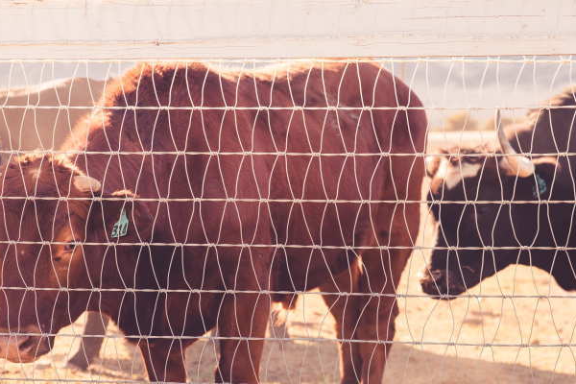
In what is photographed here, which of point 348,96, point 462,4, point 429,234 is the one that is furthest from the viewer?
point 429,234

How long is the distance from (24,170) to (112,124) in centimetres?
54

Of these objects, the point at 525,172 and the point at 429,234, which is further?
the point at 429,234

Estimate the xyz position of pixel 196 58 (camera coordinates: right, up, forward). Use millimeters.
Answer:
(-354, 516, 3246)

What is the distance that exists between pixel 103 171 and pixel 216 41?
0.81 meters

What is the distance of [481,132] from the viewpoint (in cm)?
608

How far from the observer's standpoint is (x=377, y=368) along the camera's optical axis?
529 cm

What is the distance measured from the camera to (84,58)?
330 centimetres

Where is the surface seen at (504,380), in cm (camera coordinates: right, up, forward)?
(170, -149, 673)

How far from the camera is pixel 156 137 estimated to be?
12.8ft

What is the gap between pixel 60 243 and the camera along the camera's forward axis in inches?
133

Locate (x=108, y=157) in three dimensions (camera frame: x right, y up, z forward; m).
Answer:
(-0.81, 0.15, 3.72)

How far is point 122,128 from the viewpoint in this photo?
3.84 meters

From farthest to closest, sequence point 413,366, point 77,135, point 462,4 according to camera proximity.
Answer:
point 413,366 → point 77,135 → point 462,4

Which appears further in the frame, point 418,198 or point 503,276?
point 503,276

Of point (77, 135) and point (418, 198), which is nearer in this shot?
point (77, 135)

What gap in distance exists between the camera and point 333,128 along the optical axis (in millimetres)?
4779

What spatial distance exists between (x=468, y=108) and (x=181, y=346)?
185 centimetres

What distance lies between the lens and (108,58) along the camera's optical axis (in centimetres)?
334

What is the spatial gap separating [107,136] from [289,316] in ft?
16.1

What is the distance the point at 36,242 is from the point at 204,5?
1159 millimetres

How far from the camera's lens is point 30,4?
10.9ft

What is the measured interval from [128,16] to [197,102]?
0.80 m
